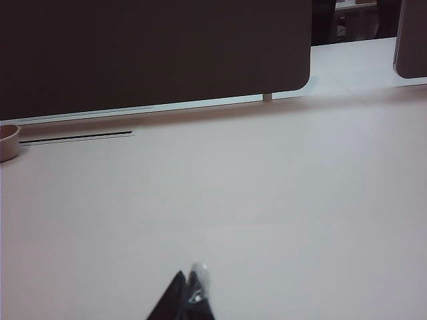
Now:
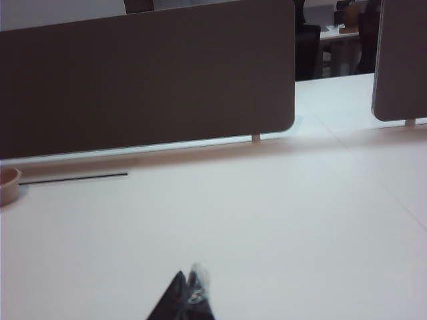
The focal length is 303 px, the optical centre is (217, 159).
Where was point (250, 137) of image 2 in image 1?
[261, 96]
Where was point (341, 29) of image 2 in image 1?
[357, 0]
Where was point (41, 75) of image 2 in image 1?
[38, 27]
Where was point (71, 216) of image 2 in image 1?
[71, 171]
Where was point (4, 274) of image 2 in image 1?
out of view
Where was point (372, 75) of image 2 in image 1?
[393, 38]
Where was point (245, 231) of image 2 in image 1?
[256, 184]
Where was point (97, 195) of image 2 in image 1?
[99, 151]
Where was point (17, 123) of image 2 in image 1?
[16, 80]
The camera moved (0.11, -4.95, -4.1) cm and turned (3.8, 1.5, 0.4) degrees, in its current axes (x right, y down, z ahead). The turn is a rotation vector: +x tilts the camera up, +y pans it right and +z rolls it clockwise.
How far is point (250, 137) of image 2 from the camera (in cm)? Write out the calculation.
Match in image 1: (261, 96)
Lens distortion: small
Corrected for the turn = (261, 96) rotated by (-3.8, -1.5, -0.4) degrees = (252, 117)
Disparity in y = 117 - 137 = -20 px
Pixels from centre = 117 - 159 = -42 px
Depth = (focal length × move down - pixels from centre × move ahead) / disparity = (303 × (-4.95) - (-42) × (-4.1)) / (-20) = (-1499.85 - 172.2) / (-20) = -1672.05 / (-20) = 83.6 cm
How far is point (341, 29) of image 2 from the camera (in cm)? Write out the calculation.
Match in image 1: (357, 0)
Lens distortion: small
Corrected for the turn = (357, 0) rotated by (-3.8, -1.5, -0.4) degrees = (342, 26)
Disparity in y = 26 - 29 = -3 px, too small to triangulate
Depth by eye ≈ 351.6 cm
